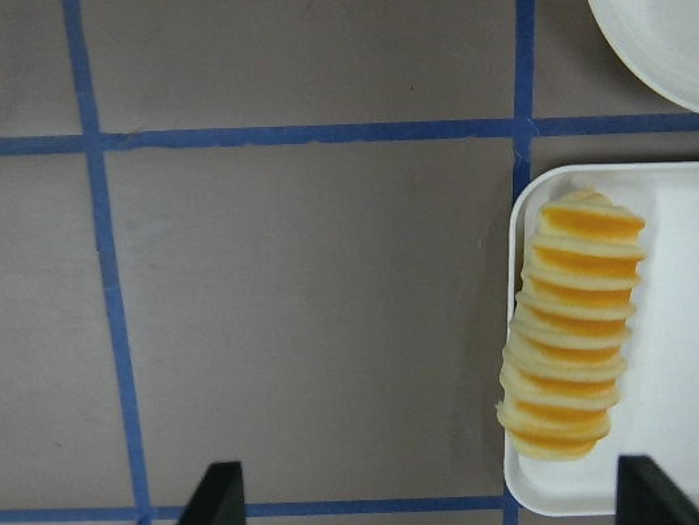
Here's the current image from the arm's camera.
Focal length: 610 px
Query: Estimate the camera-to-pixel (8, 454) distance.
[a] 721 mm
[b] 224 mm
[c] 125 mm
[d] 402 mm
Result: d
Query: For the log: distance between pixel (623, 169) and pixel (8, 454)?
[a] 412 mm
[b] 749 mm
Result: a
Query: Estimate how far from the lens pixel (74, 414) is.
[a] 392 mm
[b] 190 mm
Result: a
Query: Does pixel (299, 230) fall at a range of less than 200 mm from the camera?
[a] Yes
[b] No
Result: b
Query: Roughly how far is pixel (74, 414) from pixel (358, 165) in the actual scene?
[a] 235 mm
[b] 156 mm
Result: a
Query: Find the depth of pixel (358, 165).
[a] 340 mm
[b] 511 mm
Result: a
